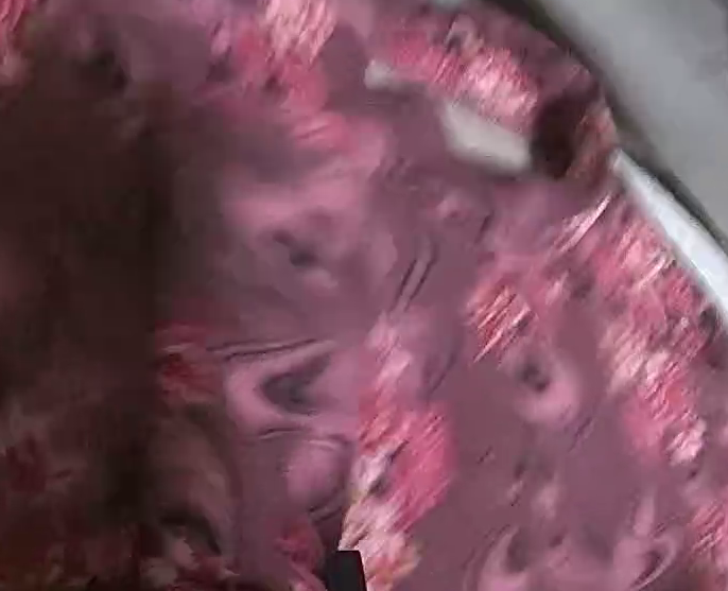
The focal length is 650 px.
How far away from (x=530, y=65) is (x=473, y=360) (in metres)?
0.106

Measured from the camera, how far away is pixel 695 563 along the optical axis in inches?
6.73

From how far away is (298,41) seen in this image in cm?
16.1

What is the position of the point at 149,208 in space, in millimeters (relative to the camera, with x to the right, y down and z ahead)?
(-41, -18, 122)

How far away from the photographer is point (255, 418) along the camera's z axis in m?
0.118

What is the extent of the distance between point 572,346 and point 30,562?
0.145m

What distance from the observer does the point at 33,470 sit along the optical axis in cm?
9.3

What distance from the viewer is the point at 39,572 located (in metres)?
0.087

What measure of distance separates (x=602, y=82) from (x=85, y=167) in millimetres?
172

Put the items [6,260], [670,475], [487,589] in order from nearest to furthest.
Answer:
[6,260] → [487,589] → [670,475]

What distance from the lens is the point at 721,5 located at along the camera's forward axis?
186mm

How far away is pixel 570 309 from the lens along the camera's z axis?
18.1 centimetres

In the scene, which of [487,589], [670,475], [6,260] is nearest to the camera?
[6,260]

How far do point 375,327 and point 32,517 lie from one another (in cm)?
8.0

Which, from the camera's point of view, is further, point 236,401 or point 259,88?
point 259,88

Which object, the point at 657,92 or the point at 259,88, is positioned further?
the point at 657,92

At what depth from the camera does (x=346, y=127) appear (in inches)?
6.26

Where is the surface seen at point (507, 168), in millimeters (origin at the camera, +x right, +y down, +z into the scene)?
(43, -39, 191)

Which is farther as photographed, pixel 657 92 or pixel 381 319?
pixel 657 92

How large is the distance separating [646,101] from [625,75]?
14 millimetres

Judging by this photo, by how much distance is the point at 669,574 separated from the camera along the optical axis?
0.164 metres

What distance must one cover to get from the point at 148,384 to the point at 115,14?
9.0 cm

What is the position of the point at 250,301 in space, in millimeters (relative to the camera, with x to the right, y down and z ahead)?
(-22, 1, 126)
